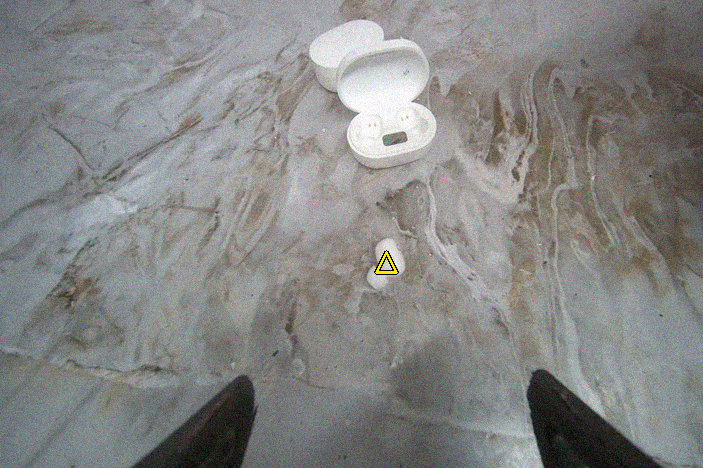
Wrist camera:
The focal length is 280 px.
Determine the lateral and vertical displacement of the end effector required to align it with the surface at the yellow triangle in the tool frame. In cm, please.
Left by 0.0 centimetres / up by 0.5 centimetres.
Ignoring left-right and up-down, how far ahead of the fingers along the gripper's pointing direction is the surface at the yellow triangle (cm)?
6.9 centimetres.
